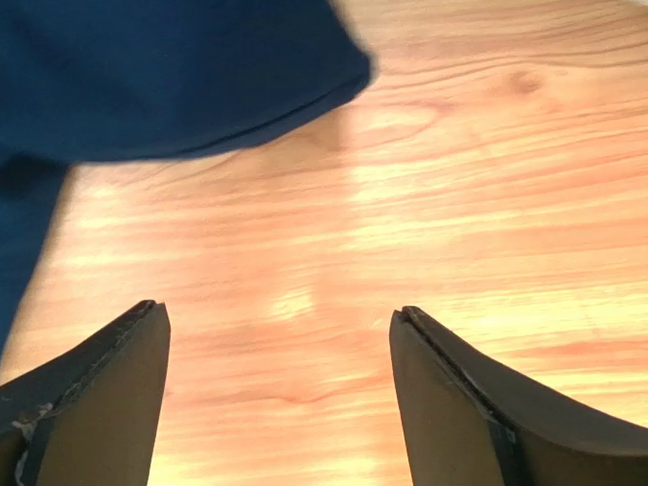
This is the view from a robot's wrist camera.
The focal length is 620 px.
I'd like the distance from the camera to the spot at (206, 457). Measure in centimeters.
27.0 centimeters.
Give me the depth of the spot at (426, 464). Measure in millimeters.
114 millimeters.
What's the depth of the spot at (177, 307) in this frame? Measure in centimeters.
24.0 centimeters.
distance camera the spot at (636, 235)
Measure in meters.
0.246 meters.
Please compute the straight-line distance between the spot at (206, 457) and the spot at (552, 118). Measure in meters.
0.198 meters.
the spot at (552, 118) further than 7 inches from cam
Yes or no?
Yes.
